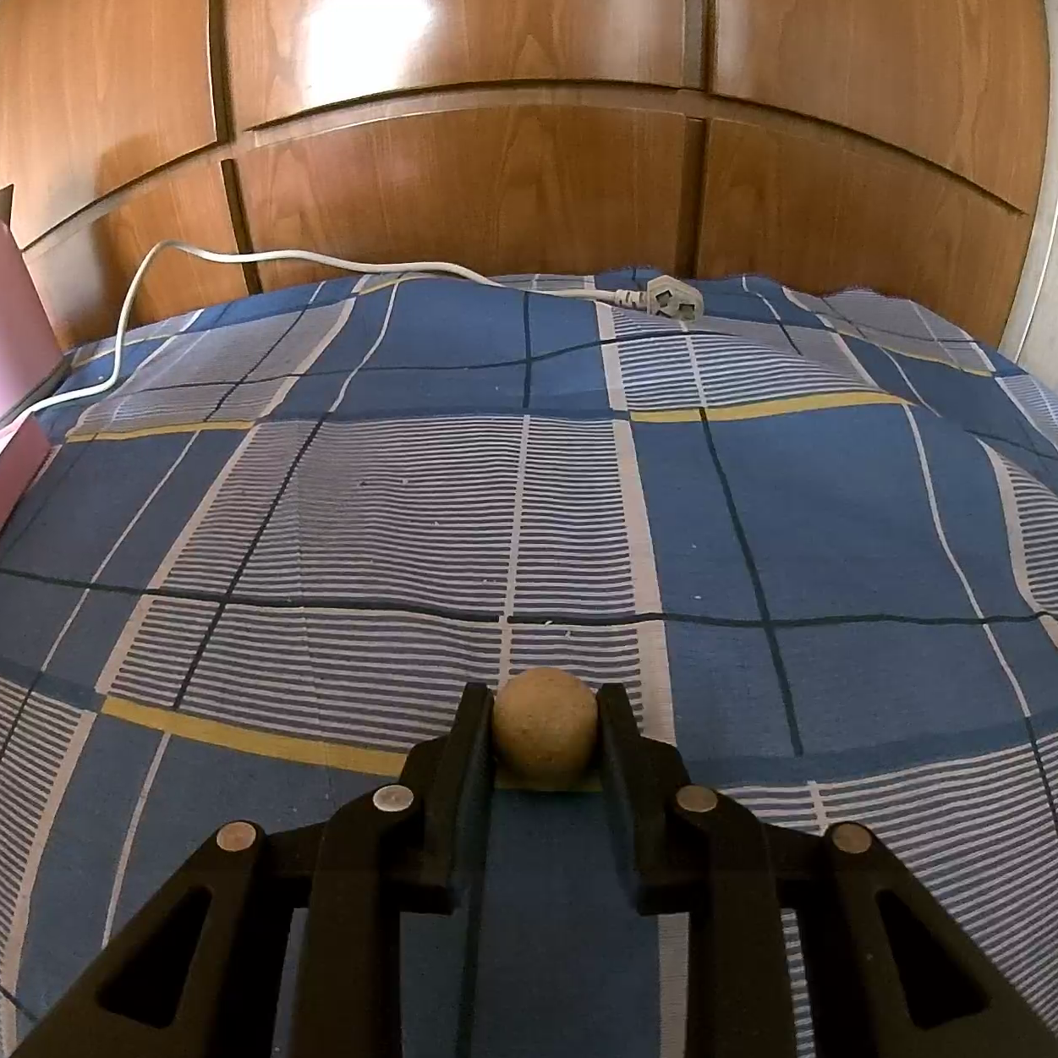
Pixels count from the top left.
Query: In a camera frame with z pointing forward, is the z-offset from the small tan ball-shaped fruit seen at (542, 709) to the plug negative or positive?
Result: positive
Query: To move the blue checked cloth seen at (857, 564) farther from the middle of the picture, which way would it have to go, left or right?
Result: right
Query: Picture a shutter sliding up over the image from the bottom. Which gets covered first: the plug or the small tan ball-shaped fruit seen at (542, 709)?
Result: the small tan ball-shaped fruit
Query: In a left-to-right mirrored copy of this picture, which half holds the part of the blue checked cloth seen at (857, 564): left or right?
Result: left
